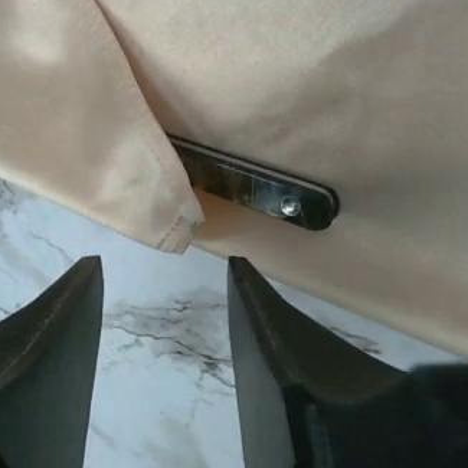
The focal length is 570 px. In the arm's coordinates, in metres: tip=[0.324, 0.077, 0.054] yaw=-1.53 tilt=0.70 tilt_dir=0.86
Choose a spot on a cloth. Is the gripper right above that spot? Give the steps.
Cloth: pixel (405, 28)
Going straight down, the gripper lands at: (230, 215)
Offset right in the image ≈ 0.044 m
Offset up in the image ≈ 0.060 m
Image right, in the arm's axes = (cos(yaw), sin(yaw)) = (cos(-1.53), sin(-1.53)) = (0.041, -0.999)
Image up, in the arm's axes = (-sin(yaw), cos(yaw)) = (0.999, 0.041)
Move = offset right · image right + offset up · image up = 0.044 · (0.041, -0.999) + 0.060 · (0.999, 0.041) = (0.062, -0.041) m
Target = tip + move = (0.324, 0.077) + (0.062, -0.041) = (0.386, 0.036) m
Distance to move = √(0.062² + (-0.041)²) = 0.074 m
Lined up (within 0.02 m)? 0.074 ≥ 0.02, so no
